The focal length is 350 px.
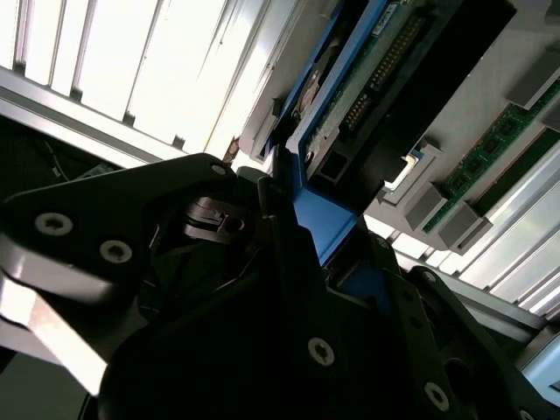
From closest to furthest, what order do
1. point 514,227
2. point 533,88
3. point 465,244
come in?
point 533,88, point 465,244, point 514,227

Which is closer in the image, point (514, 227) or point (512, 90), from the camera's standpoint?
point (512, 90)

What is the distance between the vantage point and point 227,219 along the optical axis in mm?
111

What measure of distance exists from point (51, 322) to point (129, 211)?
0.027m

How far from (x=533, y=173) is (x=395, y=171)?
23.4cm

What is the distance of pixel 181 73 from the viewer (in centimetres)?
24.3

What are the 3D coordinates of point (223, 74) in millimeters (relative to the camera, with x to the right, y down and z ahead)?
(-39, -94, 243)

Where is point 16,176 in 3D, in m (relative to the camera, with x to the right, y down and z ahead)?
(-0.919, -0.112, 1.197)

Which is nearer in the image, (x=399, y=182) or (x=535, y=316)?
(x=399, y=182)

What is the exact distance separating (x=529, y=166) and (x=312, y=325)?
0.258m

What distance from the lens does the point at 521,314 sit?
0.354 meters

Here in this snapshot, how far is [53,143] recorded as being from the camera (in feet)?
3.743

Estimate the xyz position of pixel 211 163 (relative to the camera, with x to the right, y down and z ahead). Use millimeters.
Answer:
(-22, -15, 115)

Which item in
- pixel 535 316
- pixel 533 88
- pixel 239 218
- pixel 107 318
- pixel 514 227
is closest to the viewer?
pixel 107 318

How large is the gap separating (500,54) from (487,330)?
28.5 cm

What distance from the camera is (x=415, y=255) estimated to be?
0.319 metres

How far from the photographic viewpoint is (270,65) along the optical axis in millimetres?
240

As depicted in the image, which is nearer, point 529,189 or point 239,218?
point 239,218

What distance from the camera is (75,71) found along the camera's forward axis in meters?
0.243

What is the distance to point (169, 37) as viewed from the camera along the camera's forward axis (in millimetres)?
231

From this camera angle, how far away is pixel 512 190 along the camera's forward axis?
261mm

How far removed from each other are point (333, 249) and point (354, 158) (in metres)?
0.037

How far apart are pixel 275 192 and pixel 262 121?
0.143m
